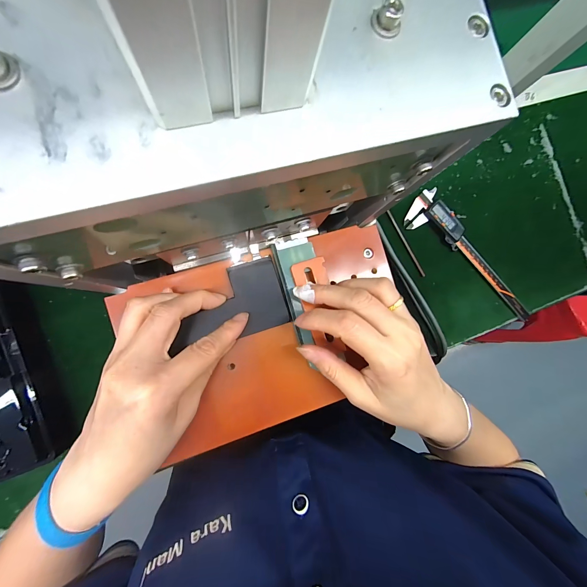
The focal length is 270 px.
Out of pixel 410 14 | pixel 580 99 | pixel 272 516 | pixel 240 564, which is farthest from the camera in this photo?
pixel 580 99

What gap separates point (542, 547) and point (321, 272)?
243mm

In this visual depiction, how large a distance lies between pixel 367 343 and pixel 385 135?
11.5 centimetres

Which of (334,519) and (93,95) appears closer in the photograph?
(93,95)

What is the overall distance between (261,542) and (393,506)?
3.84 inches

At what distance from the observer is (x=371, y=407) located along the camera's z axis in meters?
0.195

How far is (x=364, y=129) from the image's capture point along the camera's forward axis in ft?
0.329

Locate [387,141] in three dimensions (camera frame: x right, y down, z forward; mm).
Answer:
(35, -56, 101)

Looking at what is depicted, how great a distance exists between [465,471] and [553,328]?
907mm

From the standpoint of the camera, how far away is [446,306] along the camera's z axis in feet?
1.248

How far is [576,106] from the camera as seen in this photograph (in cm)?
42.4

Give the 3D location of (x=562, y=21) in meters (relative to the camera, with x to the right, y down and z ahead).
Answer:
(0.278, -0.281, 0.280)

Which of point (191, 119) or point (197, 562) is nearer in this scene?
point (191, 119)

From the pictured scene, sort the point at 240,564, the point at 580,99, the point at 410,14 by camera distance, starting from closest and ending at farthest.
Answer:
the point at 410,14, the point at 240,564, the point at 580,99

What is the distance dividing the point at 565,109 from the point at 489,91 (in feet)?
1.658

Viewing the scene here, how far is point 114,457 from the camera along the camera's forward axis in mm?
160

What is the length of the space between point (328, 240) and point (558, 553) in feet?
0.886

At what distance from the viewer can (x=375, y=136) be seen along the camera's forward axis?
0.329 ft

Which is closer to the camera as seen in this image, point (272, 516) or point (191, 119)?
point (191, 119)

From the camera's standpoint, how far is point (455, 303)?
382 millimetres

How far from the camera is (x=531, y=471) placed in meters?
0.287

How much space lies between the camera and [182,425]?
0.591ft

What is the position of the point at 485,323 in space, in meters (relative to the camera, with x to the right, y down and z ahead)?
(0.274, 0.043, 0.388)
